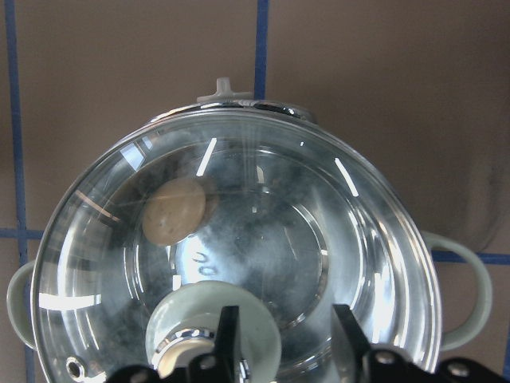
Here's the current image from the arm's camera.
Side to side, the width of the egg near (174, 211) is about 5.6 centimeters.
The camera's distance to the lid near (231, 191) comes out to 29.4 centimeters.
The camera's distance to the egg near (174, 211) comes out to 27.4 centimeters.
